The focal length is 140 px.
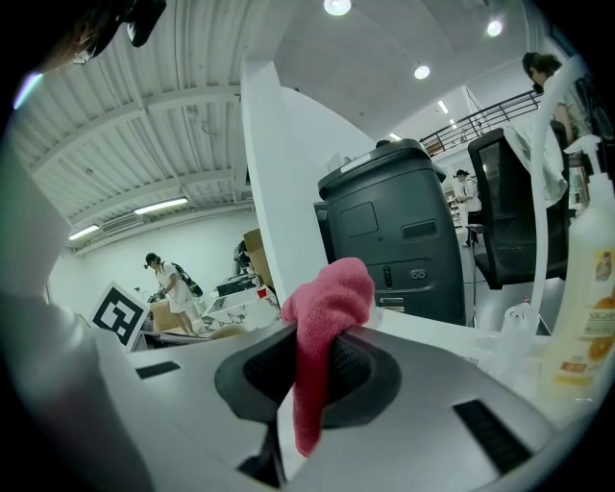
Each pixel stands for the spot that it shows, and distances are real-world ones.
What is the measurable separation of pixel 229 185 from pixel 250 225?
4.041 ft

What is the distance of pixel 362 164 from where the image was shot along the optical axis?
0.497m

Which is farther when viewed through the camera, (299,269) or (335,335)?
(299,269)

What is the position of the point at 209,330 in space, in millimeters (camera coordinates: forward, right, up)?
(713, -603, -489)

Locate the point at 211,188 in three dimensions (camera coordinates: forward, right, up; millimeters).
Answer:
(2901, -2294, 1421)

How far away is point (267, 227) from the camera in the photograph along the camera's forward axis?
0.601m

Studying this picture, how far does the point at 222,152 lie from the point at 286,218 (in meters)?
2.509

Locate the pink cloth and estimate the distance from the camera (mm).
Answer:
(326, 299), 91 mm

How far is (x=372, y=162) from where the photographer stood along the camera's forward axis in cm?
48.1

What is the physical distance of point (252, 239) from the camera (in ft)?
5.484

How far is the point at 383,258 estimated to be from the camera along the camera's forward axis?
0.554 meters

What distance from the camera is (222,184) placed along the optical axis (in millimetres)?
2928

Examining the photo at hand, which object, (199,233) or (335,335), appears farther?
(199,233)

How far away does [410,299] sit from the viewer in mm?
492

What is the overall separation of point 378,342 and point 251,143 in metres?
0.861

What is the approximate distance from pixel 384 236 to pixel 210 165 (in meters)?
3.165

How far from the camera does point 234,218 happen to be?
3.752 m

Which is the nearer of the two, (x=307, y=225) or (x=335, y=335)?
(x=335, y=335)
